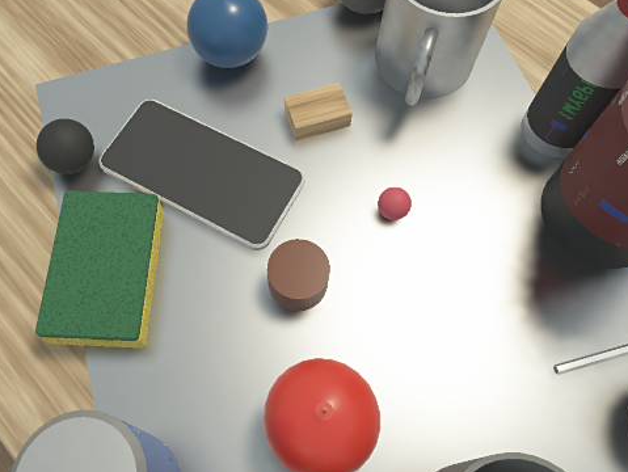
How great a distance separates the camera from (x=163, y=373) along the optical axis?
444mm

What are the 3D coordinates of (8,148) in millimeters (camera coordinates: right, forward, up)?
(-249, 505, 71)

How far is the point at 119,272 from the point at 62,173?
10.2 cm

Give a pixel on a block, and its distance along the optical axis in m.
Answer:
[317,112], 0.504 m

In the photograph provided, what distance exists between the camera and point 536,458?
0.344 metres

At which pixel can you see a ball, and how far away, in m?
(395, 203), 0.472 m

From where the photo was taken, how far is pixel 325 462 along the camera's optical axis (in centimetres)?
37.5

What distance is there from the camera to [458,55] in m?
0.486

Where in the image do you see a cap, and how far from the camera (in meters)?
[298,274], 0.442 meters

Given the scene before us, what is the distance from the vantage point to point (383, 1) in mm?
535

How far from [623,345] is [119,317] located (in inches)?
13.42

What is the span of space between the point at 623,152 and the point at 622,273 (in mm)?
132

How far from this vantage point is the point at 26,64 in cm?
53.6

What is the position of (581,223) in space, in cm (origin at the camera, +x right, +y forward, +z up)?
(18.0, 45.3, 0.9)

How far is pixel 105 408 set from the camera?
43.4cm

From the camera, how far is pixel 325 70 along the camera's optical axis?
0.543m

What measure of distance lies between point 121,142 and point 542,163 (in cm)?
33.2
